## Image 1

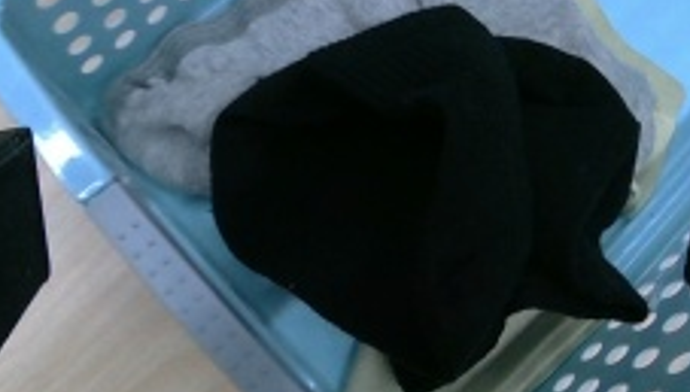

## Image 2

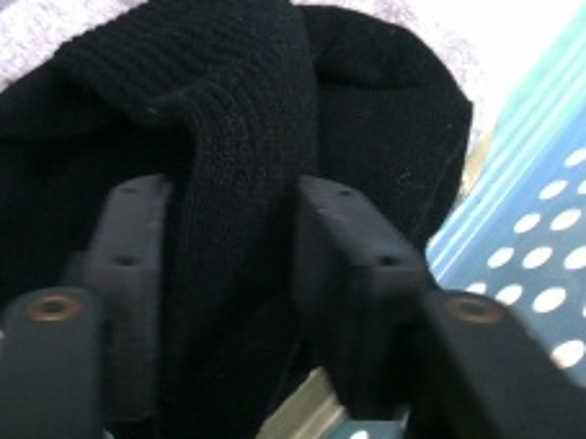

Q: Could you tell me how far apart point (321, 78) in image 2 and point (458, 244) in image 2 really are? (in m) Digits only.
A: 0.083
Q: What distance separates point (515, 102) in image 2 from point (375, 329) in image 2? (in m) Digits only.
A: 0.172
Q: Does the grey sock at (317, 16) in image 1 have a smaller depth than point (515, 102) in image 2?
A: No.
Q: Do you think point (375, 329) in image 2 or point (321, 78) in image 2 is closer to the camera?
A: point (375, 329) in image 2
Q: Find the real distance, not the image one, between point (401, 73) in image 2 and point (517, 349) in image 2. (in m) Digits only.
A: 0.109
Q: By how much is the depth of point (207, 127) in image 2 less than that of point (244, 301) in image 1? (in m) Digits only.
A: 0.129
